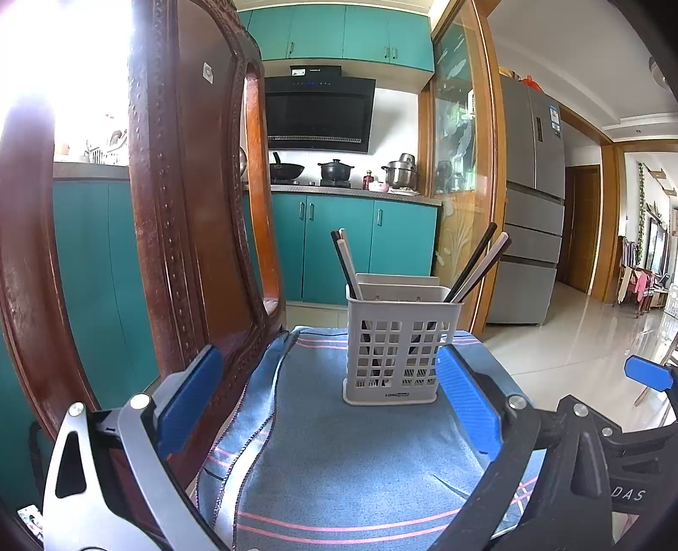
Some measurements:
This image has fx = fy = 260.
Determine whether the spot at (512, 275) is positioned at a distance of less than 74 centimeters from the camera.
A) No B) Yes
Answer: A) No
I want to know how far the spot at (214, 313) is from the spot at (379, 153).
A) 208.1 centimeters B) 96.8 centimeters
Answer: A) 208.1 centimeters
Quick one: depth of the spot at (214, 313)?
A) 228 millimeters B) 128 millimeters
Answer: A) 228 millimeters
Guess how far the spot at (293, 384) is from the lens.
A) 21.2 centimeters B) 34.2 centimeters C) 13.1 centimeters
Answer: B) 34.2 centimeters
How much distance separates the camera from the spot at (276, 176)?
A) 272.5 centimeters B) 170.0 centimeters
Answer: B) 170.0 centimeters
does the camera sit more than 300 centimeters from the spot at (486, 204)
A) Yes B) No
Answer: B) No
